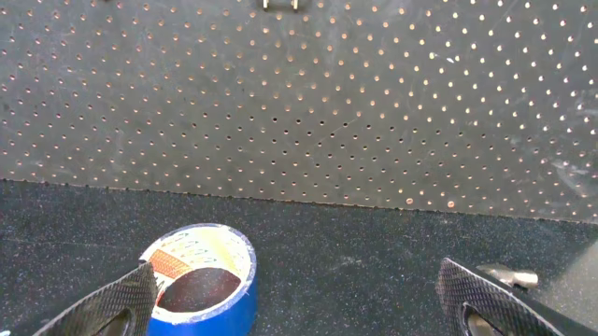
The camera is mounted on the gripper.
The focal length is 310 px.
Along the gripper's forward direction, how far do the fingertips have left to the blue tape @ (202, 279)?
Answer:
About 12.0 cm
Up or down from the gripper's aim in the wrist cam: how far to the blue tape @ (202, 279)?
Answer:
14.2 cm down
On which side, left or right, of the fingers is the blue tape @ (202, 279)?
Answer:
Left
